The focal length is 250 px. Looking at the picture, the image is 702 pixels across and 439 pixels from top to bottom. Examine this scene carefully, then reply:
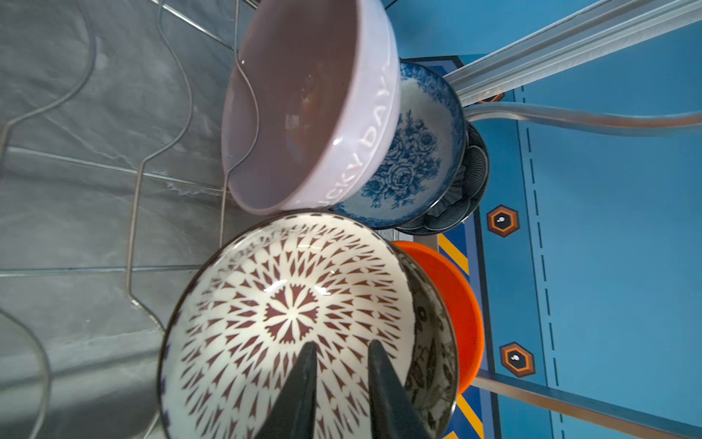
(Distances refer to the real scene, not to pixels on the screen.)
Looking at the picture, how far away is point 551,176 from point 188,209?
443 mm

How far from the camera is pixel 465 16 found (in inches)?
12.12

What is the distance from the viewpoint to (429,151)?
0.204 m

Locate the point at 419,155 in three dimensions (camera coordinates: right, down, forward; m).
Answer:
(0.065, -0.047, 0.211)

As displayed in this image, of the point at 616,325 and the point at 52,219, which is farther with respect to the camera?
the point at 616,325

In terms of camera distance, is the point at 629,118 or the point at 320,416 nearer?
the point at 320,416

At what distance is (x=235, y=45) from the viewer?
0.192 metres

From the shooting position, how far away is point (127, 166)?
5.57 inches

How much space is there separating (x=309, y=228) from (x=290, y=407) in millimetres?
73

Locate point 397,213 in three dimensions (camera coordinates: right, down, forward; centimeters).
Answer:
(4.3, -0.1, 19.9)

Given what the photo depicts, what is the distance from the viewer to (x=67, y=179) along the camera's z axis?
0.407 feet

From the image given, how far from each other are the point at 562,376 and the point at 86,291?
0.512 m

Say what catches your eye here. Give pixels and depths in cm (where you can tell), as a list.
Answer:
- white lattice-patterned bowl (265,304): 14.3 cm
- black-and-white leaf-patterned bowl (432,333)
- pale lilac bowl (315,107)
- blue-and-white floral bowl (417,160): 21.2 cm
- orange bowl (459,304): 18.1 cm

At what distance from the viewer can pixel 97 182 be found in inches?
5.19

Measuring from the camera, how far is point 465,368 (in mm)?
169

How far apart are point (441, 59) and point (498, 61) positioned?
3.21 inches

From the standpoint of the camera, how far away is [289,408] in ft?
0.210
